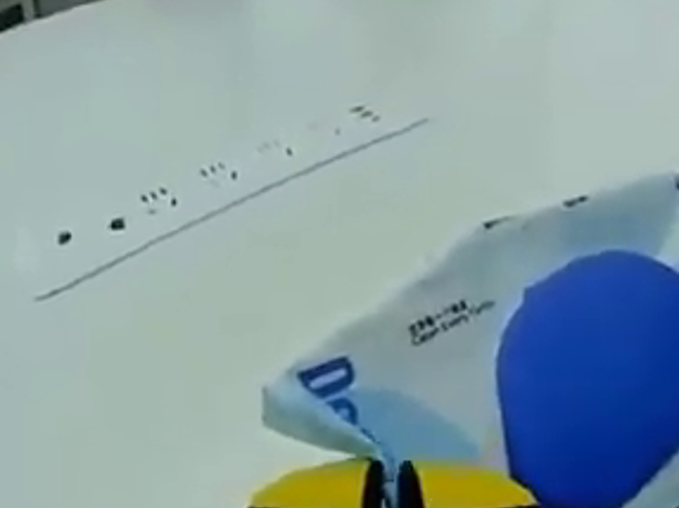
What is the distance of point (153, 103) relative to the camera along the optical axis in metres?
0.389

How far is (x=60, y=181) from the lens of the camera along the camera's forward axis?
310 millimetres

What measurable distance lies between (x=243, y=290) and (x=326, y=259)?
46 millimetres

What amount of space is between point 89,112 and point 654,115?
527 millimetres

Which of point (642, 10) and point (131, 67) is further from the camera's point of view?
point (642, 10)

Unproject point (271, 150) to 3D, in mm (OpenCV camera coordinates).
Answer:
(-47, -69, 335)

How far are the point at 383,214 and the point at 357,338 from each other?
16.0cm

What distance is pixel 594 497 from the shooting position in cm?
11.5

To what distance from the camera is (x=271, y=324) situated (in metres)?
0.230

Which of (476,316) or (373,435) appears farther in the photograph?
(476,316)

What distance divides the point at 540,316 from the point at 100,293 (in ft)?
0.684

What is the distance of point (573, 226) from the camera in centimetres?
16.8

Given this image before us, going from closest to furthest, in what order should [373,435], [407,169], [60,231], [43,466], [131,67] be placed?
1. [373,435]
2. [43,466]
3. [60,231]
4. [407,169]
5. [131,67]

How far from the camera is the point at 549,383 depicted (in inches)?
5.24

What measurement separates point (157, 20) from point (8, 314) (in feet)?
1.530

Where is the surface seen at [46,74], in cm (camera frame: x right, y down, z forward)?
(-32.0, -18.3, 44.8)

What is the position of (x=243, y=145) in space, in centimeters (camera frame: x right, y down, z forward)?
(-6.8, -7.4, 34.0)

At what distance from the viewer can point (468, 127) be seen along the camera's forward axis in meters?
0.368

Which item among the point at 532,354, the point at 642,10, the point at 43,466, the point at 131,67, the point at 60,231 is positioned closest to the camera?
the point at 532,354

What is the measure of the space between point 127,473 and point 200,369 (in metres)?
0.058

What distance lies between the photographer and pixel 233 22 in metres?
0.541

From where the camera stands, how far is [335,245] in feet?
0.880

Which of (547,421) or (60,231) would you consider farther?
(60,231)
